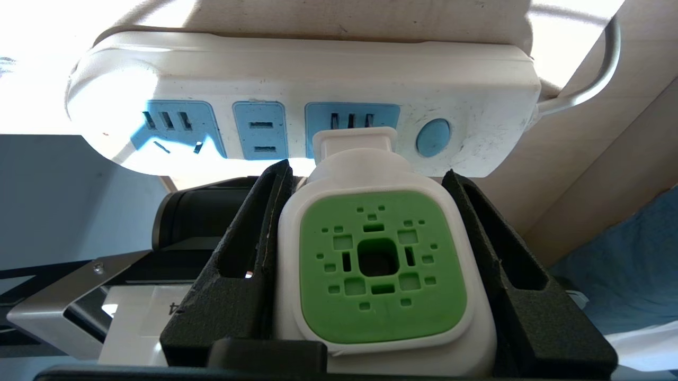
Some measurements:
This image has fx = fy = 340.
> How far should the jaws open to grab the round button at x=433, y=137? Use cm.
1.7 cm
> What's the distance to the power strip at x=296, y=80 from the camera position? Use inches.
5.9 in
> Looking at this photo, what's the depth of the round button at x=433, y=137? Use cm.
17.4 cm
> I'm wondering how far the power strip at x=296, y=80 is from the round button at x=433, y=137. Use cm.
7.4 cm
